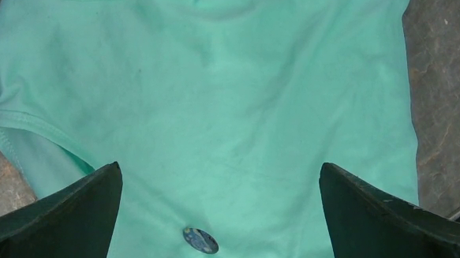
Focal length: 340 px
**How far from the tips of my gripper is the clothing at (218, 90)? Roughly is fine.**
Roughly 262 millimeters.

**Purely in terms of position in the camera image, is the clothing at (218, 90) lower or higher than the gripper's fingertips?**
Higher.

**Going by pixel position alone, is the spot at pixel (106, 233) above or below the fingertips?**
Below.

